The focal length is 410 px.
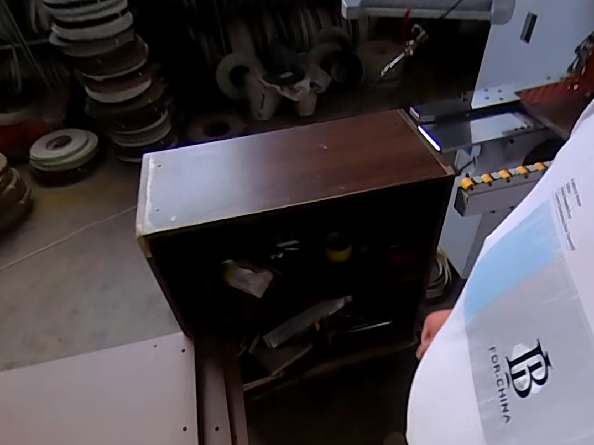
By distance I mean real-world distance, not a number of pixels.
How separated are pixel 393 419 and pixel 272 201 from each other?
3.069 feet

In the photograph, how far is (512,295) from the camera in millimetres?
273

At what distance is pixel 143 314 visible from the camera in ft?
6.278

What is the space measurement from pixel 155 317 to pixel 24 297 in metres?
0.592

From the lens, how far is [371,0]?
3.757 feet

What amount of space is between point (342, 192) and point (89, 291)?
4.731ft

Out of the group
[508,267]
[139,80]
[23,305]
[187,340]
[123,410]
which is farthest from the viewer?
[139,80]

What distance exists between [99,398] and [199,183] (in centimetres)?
62.8

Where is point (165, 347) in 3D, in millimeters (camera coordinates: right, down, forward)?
(-381, 362, 1173)

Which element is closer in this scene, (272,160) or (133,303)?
(272,160)

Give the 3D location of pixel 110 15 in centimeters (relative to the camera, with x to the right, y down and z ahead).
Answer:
(-75.3, -84.0, 164.3)

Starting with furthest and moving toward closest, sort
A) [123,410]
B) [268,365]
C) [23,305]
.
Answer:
[23,305]
[268,365]
[123,410]

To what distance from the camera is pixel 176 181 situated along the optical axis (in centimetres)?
104.3

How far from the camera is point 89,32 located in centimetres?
170.7

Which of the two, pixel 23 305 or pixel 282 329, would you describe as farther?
pixel 23 305

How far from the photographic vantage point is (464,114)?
4.180 ft

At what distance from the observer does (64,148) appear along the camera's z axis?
91.03 inches

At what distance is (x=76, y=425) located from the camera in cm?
103.6

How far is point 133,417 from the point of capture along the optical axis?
104.0 centimetres

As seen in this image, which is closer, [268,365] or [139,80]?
[268,365]

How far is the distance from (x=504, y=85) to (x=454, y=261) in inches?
33.87

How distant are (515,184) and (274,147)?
63.5 centimetres

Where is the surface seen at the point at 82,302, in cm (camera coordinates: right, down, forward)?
(-99.2, 37.1, 187.5)
